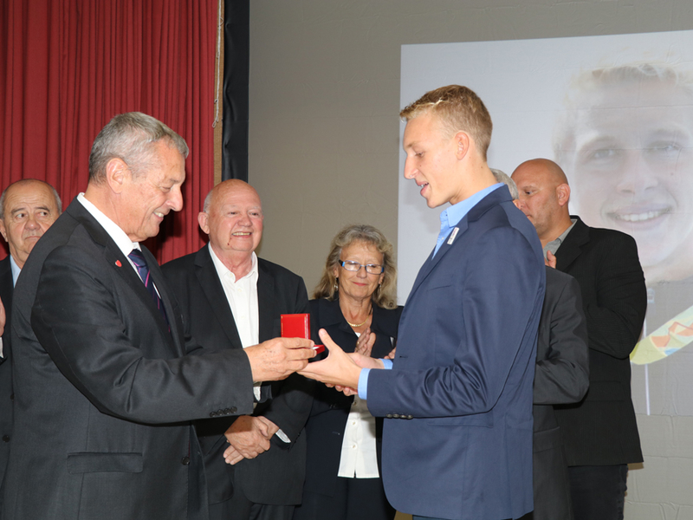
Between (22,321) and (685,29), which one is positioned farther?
(685,29)

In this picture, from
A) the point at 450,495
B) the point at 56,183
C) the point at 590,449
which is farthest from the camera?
the point at 56,183

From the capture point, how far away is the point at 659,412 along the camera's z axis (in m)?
3.84

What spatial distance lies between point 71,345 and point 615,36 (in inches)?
152

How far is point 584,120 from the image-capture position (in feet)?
13.1

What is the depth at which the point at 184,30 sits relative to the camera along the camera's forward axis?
3.98 meters

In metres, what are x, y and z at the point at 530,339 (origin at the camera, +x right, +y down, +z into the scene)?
(0.49, 0.21, 1.64)

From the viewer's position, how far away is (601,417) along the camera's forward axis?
283cm

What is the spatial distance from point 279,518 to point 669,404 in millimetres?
2566

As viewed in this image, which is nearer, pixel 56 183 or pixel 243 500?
pixel 243 500

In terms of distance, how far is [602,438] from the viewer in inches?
110

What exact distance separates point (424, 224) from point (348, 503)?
6.72ft

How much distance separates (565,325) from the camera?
236cm

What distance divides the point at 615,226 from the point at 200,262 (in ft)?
8.62

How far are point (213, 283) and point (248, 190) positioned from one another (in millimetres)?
568

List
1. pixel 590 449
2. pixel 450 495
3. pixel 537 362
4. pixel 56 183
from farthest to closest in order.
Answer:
1. pixel 56 183
2. pixel 590 449
3. pixel 537 362
4. pixel 450 495

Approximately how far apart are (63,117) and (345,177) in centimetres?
190

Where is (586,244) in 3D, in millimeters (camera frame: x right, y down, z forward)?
(1198, -76, 3071)

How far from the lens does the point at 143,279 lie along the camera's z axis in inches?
74.3

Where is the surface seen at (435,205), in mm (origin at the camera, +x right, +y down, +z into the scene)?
(255, -156, 1764)

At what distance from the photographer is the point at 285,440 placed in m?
2.74

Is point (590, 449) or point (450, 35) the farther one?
point (450, 35)

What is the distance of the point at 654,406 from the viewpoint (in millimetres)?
3854
